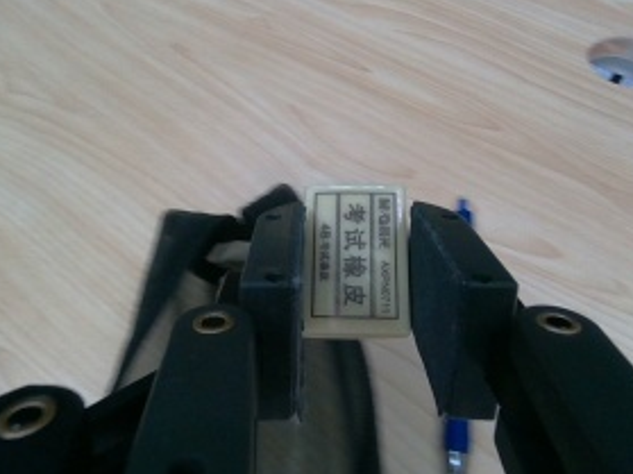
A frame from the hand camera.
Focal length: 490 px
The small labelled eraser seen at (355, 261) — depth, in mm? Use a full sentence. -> The small labelled eraser seen at (355, 261) appears at a camera distance of 107 millimeters.
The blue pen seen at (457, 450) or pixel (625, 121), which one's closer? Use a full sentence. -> When pixel (625, 121) and the blue pen seen at (457, 450) are compared by distance to the camera, the closer is the blue pen seen at (457, 450).
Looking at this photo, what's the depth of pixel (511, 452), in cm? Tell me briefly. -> Pixel (511, 452) appears at a camera distance of 7.0 centimeters.
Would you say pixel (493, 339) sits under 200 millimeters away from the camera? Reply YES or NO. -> YES
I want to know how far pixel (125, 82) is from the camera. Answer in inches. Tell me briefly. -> Pixel (125, 82) sits 14.0 inches from the camera.
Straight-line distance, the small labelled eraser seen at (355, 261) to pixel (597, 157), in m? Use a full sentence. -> The distance separating the small labelled eraser seen at (355, 261) and pixel (597, 157) is roughly 0.254 meters.
